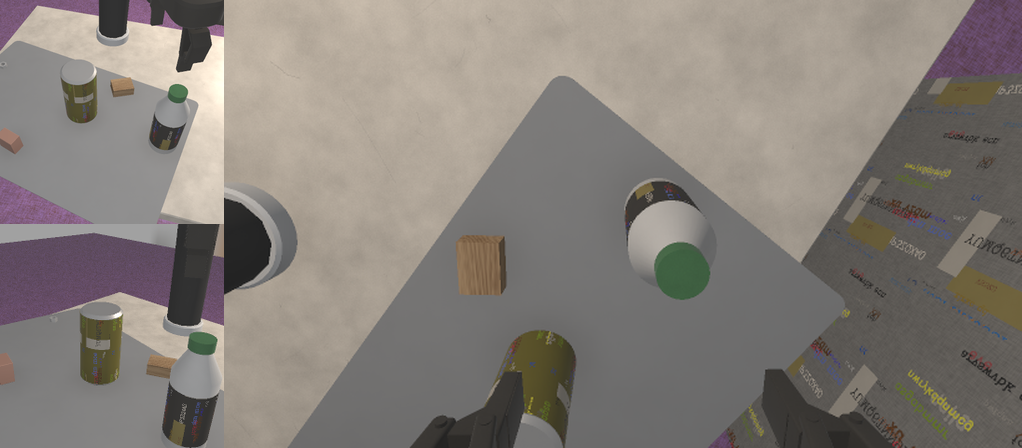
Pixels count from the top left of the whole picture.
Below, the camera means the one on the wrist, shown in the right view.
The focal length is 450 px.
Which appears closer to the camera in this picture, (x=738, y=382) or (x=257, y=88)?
(x=257, y=88)

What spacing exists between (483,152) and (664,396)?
286 millimetres

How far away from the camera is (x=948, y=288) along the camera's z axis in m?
0.660

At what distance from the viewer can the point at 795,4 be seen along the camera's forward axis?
351 mm

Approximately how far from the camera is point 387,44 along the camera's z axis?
35.2cm

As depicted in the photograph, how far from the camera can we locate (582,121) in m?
0.370

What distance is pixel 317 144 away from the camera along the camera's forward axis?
372 mm

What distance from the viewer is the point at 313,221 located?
1.277ft

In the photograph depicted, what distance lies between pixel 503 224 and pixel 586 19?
181 millimetres

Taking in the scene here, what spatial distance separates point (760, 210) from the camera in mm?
395

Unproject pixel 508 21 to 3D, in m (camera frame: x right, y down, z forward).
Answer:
(-0.089, -0.158, 0.350)

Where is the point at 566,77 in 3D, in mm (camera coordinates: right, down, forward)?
(-45, -117, 360)

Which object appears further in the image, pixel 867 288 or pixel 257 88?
pixel 867 288

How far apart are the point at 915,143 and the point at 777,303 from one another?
666mm

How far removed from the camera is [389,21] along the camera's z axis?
1.142ft

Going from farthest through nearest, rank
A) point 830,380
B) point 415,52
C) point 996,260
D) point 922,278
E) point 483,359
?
1. point 830,380
2. point 922,278
3. point 996,260
4. point 483,359
5. point 415,52

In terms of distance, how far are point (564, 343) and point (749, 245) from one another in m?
0.189
